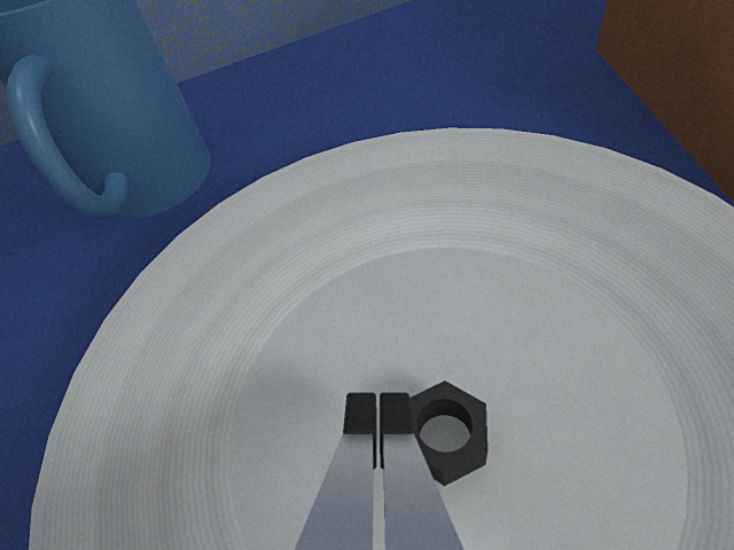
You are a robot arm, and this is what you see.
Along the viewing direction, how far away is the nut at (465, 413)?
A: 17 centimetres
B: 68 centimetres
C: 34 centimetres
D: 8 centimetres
A
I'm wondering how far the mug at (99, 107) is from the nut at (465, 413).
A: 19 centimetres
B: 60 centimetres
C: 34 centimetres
A
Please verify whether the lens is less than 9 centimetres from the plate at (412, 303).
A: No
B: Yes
A
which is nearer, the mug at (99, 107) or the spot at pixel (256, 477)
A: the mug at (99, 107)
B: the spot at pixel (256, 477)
B
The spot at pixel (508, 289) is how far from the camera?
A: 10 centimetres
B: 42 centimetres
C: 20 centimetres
C
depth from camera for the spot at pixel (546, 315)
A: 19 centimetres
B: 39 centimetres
A
